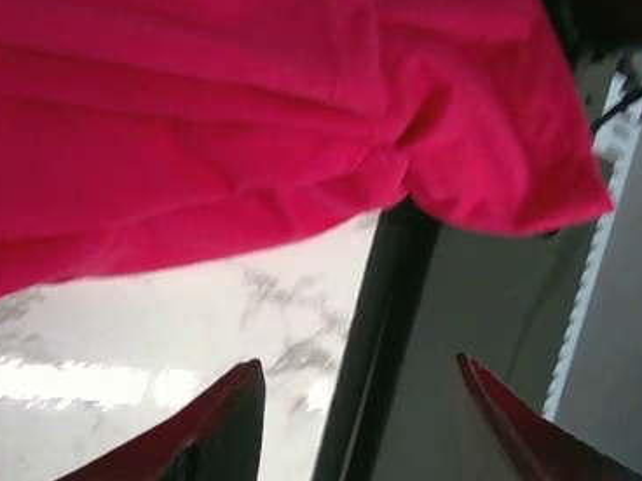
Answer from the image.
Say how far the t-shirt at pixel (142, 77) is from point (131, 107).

9 millimetres

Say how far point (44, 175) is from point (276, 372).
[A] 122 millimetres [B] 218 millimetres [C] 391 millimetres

[A]

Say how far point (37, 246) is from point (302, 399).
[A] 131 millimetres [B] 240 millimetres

[A]

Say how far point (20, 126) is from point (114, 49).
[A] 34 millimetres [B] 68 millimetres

[A]

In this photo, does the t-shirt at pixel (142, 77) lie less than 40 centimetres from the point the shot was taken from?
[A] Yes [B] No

[A]

